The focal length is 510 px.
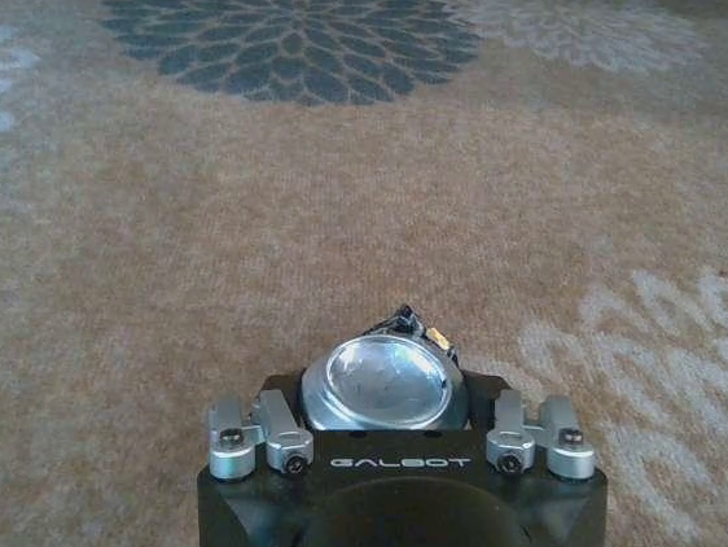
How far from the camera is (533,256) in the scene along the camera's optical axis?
309 millimetres

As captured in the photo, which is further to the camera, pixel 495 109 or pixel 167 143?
pixel 495 109

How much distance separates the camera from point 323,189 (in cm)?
33.1

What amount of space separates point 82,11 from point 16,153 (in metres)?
0.237

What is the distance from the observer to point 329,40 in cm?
49.0

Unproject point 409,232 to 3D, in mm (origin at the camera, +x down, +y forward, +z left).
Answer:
(-25, 311, -28)

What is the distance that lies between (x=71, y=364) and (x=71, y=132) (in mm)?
194

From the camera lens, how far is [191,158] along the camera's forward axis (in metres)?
0.338

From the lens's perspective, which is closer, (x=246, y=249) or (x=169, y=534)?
(x=169, y=534)

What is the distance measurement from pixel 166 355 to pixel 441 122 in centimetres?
28.1

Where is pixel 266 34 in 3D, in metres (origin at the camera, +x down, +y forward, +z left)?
(-0.231, 0.483, 0.094)

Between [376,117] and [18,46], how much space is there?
0.307 m

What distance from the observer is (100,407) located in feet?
0.697

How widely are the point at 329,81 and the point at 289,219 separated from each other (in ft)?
0.604

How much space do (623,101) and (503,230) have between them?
249 millimetres

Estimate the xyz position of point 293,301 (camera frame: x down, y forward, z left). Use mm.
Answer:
(14, 265, 37)

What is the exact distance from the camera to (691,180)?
389 mm

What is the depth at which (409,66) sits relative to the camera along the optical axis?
0.470 m

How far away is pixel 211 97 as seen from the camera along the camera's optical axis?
0.393 meters

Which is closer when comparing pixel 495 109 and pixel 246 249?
pixel 246 249

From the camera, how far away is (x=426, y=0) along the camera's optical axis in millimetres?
596

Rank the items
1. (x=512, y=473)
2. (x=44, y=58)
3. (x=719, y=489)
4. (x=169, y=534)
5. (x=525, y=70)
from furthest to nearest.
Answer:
(x=525, y=70) > (x=44, y=58) > (x=719, y=489) > (x=169, y=534) > (x=512, y=473)

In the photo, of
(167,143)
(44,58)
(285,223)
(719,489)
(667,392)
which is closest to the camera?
(719,489)
